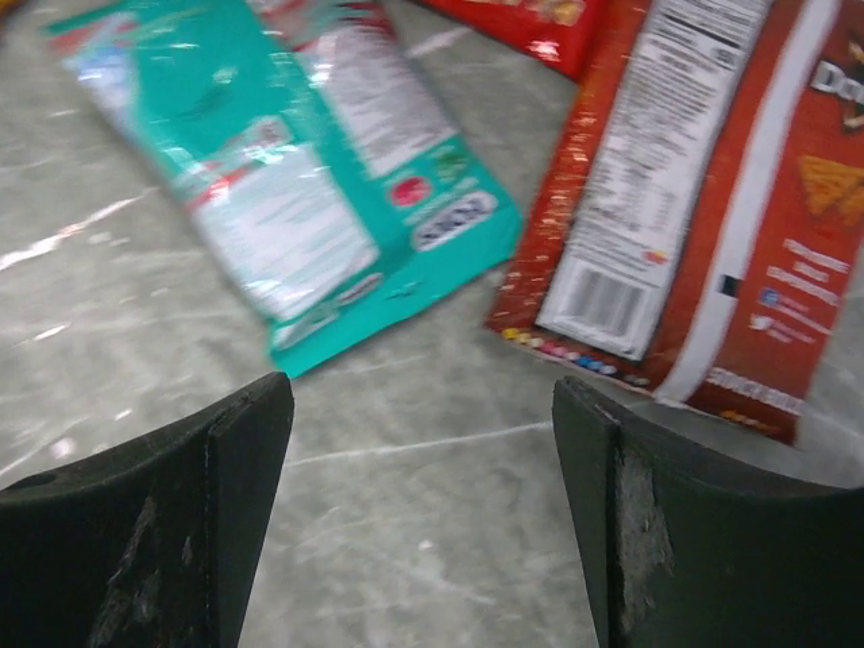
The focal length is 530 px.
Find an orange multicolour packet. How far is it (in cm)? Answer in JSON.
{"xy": [682, 266], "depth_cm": 25.7}
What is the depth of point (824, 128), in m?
0.267
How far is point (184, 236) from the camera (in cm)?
24.6
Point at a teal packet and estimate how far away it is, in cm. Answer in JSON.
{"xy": [328, 181], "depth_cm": 22.2}
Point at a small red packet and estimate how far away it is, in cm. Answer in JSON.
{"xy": [554, 30], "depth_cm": 25.5}
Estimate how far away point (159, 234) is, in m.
0.244
